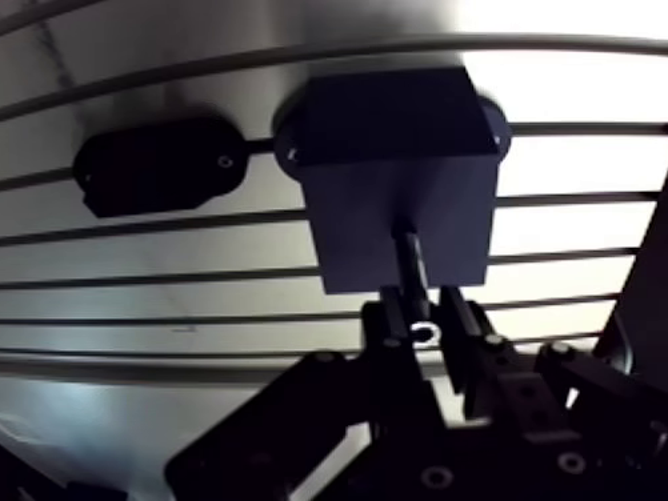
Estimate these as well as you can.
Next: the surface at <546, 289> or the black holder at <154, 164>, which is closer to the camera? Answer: The black holder at <154, 164>
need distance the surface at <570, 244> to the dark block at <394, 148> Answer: Approximately 18.0 cm
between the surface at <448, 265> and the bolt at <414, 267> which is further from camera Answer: The surface at <448, 265>
